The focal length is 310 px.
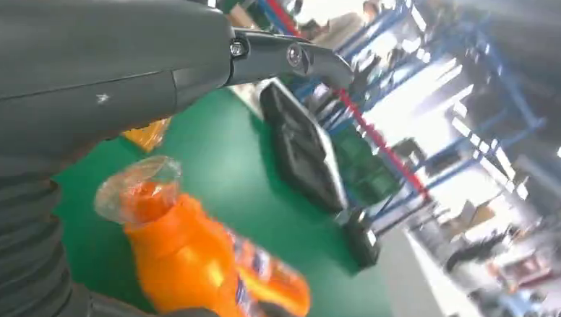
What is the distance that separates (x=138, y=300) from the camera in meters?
0.302

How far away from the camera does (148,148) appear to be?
43.5 cm

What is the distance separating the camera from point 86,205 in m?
0.318

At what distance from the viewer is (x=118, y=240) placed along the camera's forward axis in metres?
0.325

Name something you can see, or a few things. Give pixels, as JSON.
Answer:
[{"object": "bottle", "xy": [186, 262]}]

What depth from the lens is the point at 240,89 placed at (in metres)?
0.861

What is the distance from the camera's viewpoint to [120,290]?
0.293m

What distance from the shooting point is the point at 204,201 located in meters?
0.475
